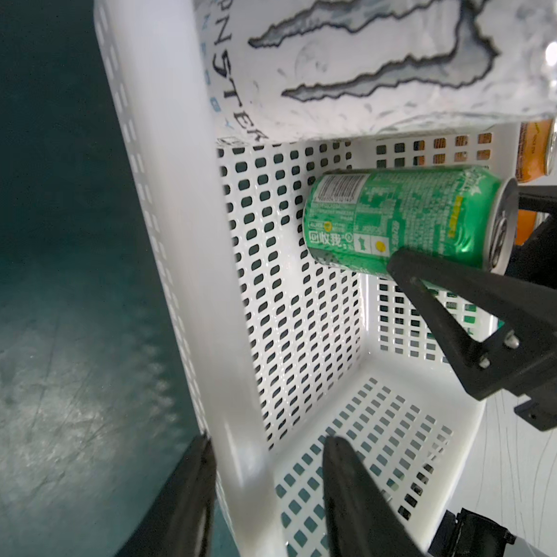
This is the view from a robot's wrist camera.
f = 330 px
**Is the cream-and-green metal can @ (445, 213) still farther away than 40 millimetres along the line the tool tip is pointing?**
yes

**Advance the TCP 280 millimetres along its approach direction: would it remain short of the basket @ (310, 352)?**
no

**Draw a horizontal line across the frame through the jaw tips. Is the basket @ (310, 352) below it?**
No.

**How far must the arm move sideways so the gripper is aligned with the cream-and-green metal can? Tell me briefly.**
For the cream-and-green metal can: 81 millimetres to the right.

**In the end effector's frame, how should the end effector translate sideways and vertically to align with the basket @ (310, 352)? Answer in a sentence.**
Aligning the claw with the basket @ (310, 352) in gripper coordinates takes 30 millimetres to the right and 82 millimetres down.

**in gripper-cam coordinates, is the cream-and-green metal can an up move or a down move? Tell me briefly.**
Should be up.

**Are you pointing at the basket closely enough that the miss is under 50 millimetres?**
no

